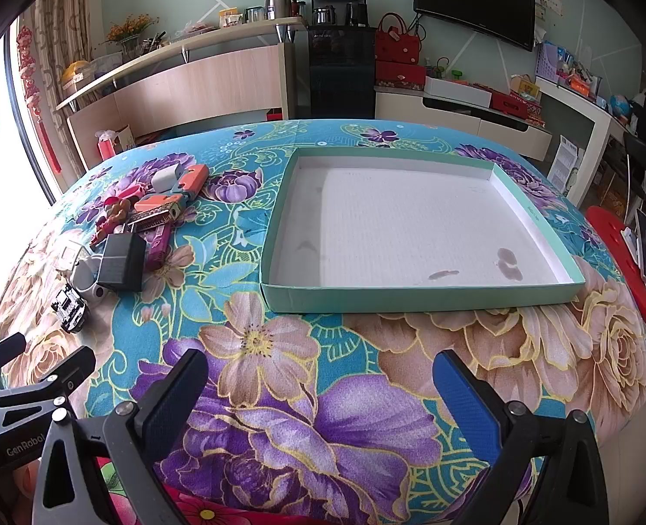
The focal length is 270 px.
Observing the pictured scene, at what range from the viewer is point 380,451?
121 mm

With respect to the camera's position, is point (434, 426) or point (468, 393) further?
point (434, 426)

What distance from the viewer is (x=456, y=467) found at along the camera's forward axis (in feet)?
0.354

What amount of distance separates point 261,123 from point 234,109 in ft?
3.762

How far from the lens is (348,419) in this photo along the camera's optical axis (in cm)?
13.6

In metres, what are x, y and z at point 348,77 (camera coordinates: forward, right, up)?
(1.094, 0.133, 0.928)

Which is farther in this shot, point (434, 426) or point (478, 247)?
point (478, 247)

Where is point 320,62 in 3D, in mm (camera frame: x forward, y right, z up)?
(1032, -8, 985)

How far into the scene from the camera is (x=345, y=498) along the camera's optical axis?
103 millimetres

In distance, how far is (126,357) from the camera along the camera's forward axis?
159 millimetres

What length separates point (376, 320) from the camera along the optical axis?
0.185 meters

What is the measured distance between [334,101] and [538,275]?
1.310 meters

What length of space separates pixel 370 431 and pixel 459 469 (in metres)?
0.064

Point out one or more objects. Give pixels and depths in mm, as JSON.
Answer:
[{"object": "shallow teal box lid", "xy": [420, 297], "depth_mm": 171}]

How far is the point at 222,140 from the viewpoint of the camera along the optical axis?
44.0cm

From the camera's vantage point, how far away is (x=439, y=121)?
125.5cm

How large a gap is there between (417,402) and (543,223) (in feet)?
0.824
